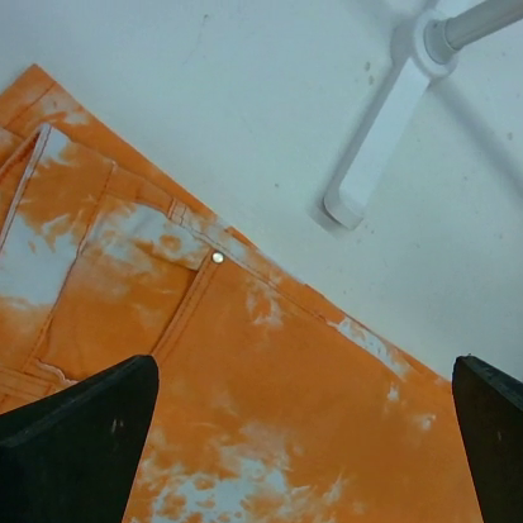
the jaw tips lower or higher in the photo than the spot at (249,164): lower
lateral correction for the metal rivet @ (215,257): left
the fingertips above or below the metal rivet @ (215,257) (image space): below
